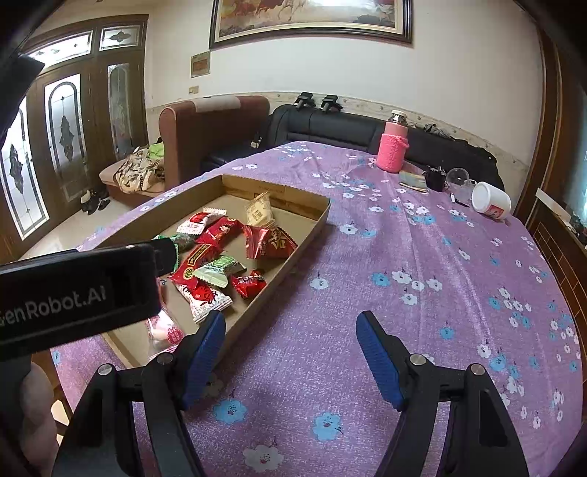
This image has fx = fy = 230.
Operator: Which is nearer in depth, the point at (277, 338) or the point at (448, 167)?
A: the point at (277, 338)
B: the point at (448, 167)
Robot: A
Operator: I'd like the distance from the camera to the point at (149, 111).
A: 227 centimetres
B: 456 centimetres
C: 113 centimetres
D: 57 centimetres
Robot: A
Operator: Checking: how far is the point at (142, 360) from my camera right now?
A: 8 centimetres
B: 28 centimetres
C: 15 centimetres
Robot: C
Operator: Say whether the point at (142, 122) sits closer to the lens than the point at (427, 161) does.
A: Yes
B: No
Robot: B
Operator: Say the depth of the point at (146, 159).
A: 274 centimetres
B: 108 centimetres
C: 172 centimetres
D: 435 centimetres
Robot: C
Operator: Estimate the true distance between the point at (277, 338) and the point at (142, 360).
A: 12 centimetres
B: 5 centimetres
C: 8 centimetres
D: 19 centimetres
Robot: A
